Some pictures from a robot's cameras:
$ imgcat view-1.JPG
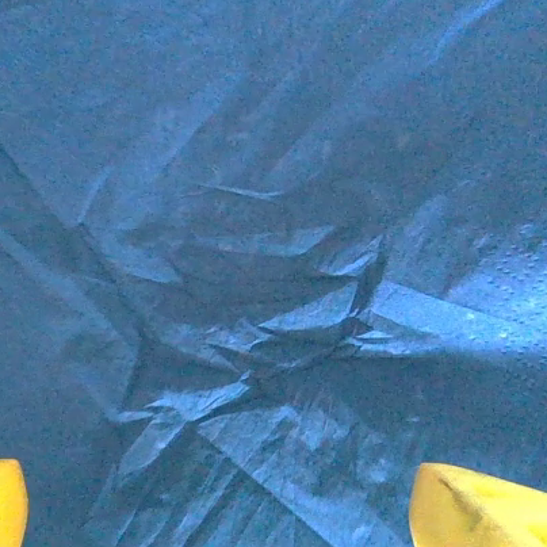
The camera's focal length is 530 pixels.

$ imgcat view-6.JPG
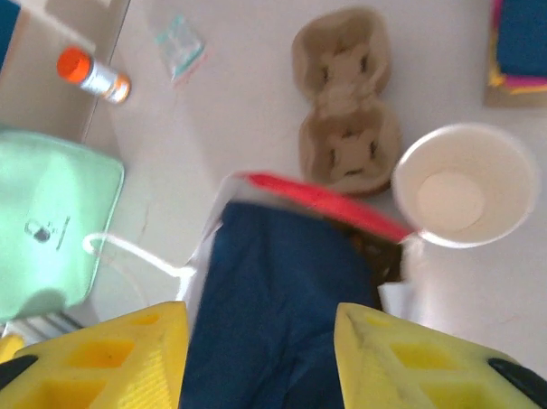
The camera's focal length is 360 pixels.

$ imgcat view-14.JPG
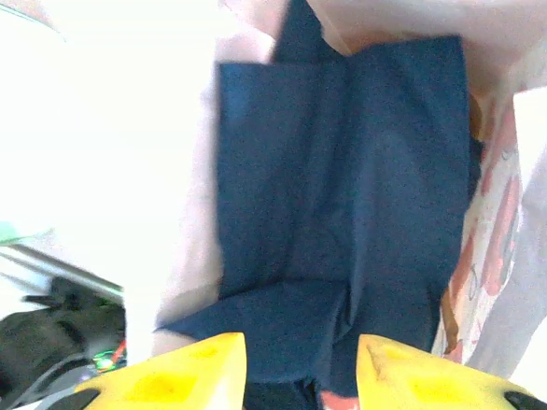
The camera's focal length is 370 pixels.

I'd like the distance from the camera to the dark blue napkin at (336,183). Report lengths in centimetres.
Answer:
20.3
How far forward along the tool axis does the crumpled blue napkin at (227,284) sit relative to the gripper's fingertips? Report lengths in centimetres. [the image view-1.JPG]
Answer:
4.8
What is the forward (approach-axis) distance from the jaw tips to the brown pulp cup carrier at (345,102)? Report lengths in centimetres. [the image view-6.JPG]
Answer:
32.3
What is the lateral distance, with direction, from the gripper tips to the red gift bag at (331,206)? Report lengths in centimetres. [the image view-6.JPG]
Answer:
3.8 right
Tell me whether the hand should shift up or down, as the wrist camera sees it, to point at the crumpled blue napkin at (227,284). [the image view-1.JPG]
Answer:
up
